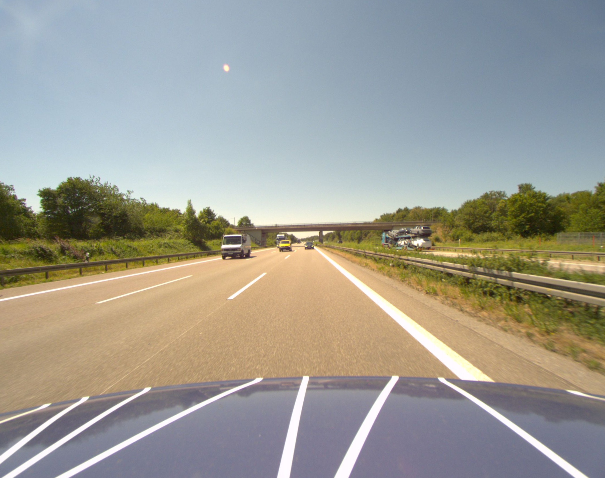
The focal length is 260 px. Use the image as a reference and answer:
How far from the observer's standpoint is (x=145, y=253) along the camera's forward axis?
26.9 m

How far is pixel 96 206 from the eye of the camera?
46385 millimetres

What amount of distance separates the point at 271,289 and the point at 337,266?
7.99m

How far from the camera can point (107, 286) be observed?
454 inches

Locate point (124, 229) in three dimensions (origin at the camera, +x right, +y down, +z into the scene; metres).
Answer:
(-30.30, -1.65, 45.57)

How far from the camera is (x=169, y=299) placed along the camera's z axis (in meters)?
8.33

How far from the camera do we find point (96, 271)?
19070 millimetres

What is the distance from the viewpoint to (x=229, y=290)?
373 inches

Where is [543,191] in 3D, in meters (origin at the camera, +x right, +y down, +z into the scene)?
(54.40, -10.64, 58.88)

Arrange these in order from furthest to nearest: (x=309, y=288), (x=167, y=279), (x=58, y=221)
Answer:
(x=58, y=221) → (x=167, y=279) → (x=309, y=288)

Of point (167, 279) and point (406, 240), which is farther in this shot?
point (406, 240)

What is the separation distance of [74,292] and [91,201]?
4497cm

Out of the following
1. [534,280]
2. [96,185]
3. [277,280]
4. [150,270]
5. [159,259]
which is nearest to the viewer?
[534,280]

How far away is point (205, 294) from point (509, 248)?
39847 mm

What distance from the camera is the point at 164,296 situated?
347 inches

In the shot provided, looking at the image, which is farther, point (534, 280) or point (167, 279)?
point (167, 279)

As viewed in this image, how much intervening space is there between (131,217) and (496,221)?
78.3 m

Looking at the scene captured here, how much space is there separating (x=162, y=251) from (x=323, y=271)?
76.1 feet

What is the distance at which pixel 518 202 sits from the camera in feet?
201

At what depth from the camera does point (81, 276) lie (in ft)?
52.0

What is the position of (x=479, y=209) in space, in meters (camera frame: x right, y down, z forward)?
(43.55, -7.23, 64.28)

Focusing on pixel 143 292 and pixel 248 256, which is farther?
pixel 248 256

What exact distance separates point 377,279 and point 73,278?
55.2 ft
